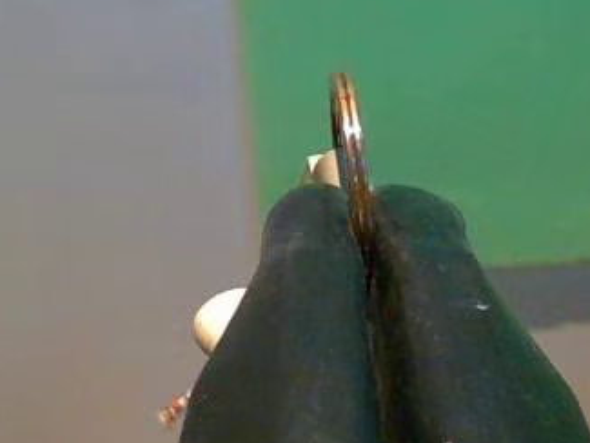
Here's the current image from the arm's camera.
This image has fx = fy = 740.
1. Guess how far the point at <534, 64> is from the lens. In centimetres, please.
About 35 centimetres.
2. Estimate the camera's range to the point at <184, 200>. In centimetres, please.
It's roughly 40 centimetres from the lens.
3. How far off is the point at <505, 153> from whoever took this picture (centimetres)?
That's 37 centimetres.
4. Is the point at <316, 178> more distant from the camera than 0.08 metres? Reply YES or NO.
YES
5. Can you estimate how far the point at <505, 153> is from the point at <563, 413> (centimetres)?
Looks like 33 centimetres.
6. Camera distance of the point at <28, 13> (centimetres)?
It's roughly 35 centimetres from the lens.
